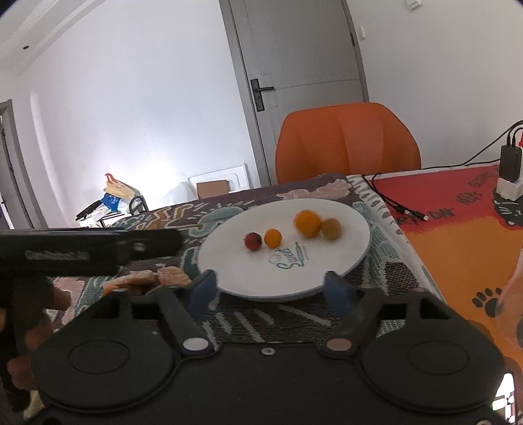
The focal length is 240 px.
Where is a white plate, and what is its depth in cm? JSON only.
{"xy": [289, 272], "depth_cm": 27.6}
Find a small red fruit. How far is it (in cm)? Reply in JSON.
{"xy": [253, 239], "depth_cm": 32.0}
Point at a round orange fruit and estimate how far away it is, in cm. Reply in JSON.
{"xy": [273, 236], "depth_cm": 31.9}
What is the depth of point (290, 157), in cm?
73.5
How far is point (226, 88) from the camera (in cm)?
153.4
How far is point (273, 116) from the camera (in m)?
1.611
